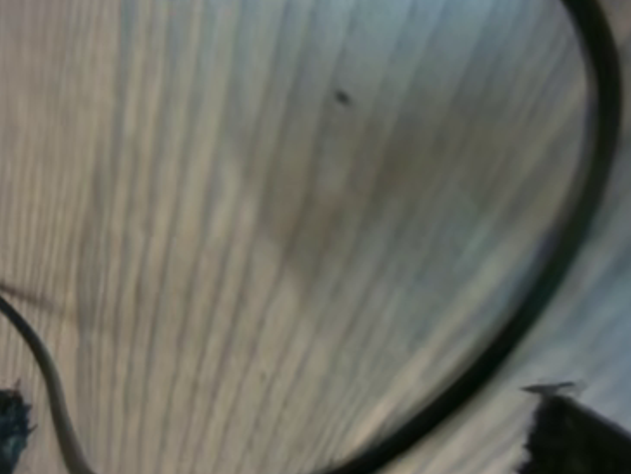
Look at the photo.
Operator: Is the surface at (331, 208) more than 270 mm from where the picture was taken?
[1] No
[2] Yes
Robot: 1
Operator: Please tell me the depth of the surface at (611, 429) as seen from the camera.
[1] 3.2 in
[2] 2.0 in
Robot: 1
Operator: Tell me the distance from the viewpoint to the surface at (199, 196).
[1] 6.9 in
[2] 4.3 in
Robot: 1
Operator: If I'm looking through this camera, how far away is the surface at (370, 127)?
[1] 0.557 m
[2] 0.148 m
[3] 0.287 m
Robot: 2
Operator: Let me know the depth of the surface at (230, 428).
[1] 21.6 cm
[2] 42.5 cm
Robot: 1
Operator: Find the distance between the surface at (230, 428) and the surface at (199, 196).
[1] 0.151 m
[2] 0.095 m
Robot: 2
